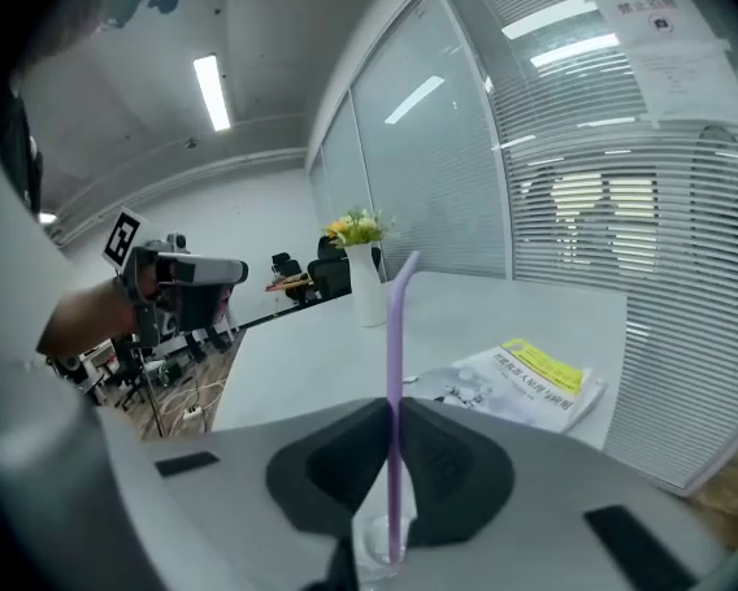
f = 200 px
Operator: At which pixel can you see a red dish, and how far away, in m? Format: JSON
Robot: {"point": null, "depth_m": null}
